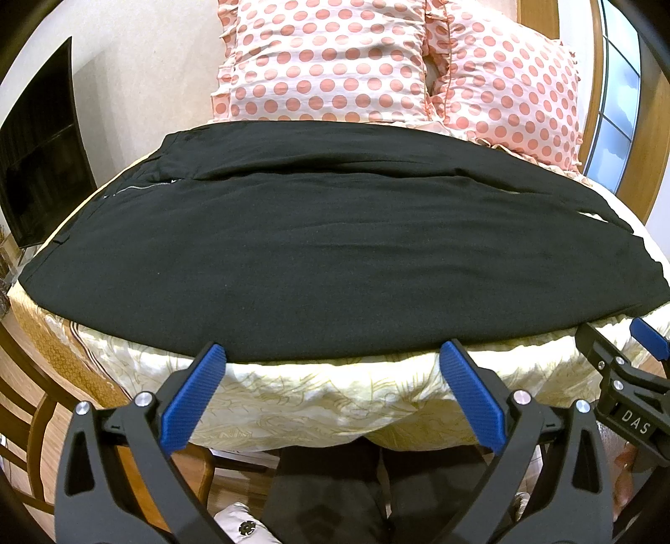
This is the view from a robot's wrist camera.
Depth order question: does the bed seen at (318, 402) come after the pants seen at (335, 260) going away from the camera? Write 1 for yes and 0 for no.
Answer: 0
Pick the farther one: the spot at pixel (322, 305) or the spot at pixel (305, 205).
Answer: the spot at pixel (305, 205)
I'm trying to tell which is farther from the camera, the spot at pixel (400, 379) or the spot at pixel (525, 148).
Answer: the spot at pixel (525, 148)
